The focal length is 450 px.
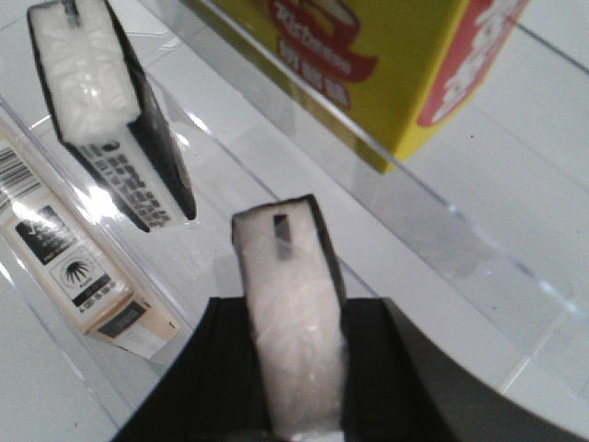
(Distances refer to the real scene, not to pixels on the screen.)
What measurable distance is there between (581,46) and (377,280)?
25.2cm

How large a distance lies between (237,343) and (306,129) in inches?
2.84

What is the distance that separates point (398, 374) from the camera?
0.296ft

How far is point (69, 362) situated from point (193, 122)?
160mm

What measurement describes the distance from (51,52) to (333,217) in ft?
0.595

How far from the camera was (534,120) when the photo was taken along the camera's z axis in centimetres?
31.7

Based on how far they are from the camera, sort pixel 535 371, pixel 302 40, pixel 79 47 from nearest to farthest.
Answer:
pixel 302 40, pixel 79 47, pixel 535 371

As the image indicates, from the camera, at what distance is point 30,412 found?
0.754 feet

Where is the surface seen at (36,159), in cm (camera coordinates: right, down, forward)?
(-10.7, -2.1, 19.2)

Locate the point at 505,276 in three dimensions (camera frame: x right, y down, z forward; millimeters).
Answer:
(65, 20, 139)

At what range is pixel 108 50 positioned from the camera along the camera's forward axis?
0.447 feet

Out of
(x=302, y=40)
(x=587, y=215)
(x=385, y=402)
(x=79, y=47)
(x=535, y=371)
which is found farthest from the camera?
(x=587, y=215)

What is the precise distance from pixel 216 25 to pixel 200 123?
163 mm

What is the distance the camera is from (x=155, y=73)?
12.50 inches

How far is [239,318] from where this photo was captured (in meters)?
0.107

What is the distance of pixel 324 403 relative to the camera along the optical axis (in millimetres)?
90

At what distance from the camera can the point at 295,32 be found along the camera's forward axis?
115 mm

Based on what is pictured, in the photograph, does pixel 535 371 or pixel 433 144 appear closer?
pixel 535 371

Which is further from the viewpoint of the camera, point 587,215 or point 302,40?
point 587,215

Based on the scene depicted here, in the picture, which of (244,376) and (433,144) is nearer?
(244,376)

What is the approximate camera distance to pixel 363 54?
10.0 centimetres

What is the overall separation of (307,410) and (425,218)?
2.96 inches

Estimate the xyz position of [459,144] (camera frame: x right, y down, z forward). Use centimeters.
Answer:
(11.3, -4.5, 30.7)
